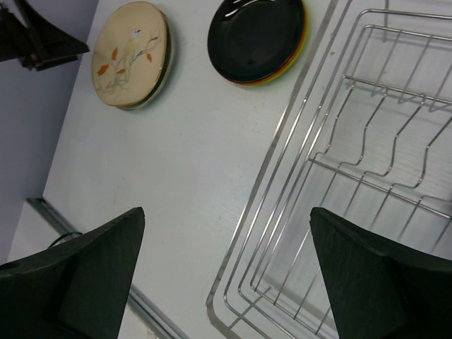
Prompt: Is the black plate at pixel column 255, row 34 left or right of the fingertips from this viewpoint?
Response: right

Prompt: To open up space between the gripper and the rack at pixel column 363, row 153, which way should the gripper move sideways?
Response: left

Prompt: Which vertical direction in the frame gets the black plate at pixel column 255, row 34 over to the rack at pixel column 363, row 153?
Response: down

